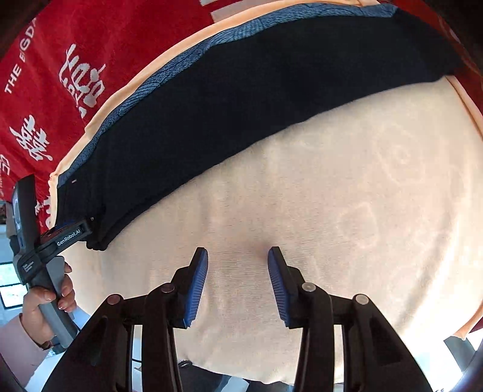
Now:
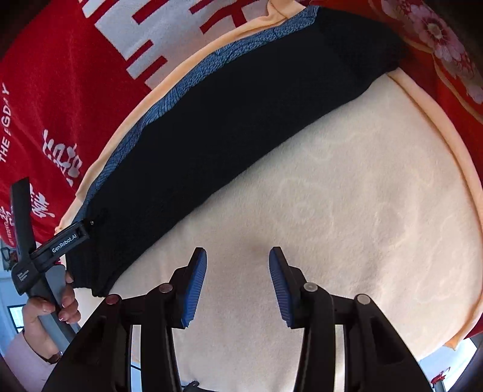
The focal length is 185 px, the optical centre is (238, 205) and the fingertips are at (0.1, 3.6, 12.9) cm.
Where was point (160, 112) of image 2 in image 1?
[235, 36]
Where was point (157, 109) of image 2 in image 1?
[232, 33]
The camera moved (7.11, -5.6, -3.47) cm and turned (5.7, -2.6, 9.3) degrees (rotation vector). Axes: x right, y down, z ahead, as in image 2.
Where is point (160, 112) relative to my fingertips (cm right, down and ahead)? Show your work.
Same point in image 1: (235, 36)
Lens distortion: too large to triangulate
Depth: about 18.8 cm
Right of the camera: about -9.4 cm
Down from the camera: about -11.2 cm
From the fingertips = (right, down, depth) - fingertips = (-9.4, -11.2, 18.8) - (0.1, 3.6, 12.9) = (-9.5, -14.8, 5.9) cm
Is that point where the fingertips would close? no
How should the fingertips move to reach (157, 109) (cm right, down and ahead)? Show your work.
Same point in image 1: (232, 33)
Lens distortion: too large to triangulate
Depth: about 18.9 cm
Right of the camera: about -9.8 cm
Down from the camera: about -11.8 cm
From the fingertips = (right, down, depth) - fingertips = (-9.8, -11.8, 18.9) - (0.1, 3.6, 12.9) = (-9.9, -15.4, 6.0) cm
Is that point where the fingertips would close? no
